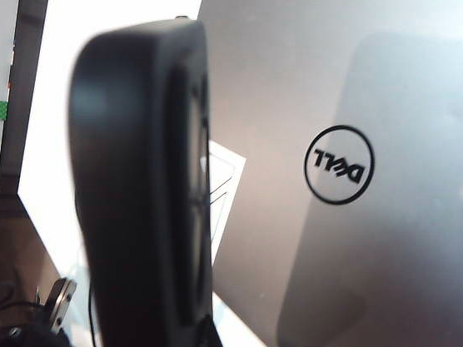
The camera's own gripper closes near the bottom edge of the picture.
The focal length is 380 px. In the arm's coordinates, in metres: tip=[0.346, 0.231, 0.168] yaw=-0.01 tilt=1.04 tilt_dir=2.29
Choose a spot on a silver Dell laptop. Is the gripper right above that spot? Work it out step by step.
Silver Dell laptop: pixel (346, 91)
Going straight down, the gripper lands at: (388, 297)
Offset right in the picture ≈ -0.015 m
Offset up in the picture ≈ 0.098 m
Picture right, in the arm's axes = (cos(yaw), sin(yaw)) = (cos(-0.01), sin(-0.01)) = (1.000, -0.010)
Picture up, in the arm's axes = (-sin(yaw), cos(yaw)) = (0.010, 1.000)
Move = offset right · picture right + offset up · picture up = -0.015 · (1.000, -0.010) + 0.098 · (0.010, 1.000) = (-0.014, 0.098) m
Target = tip + move = (0.346, 0.231) + (-0.014, 0.098) = (0.332, 0.329) m
Distance to move = √((-0.014)² + 0.098²) = 0.099 m
Lined up (within 0.02 m)? 0.099 ≥ 0.02, so no
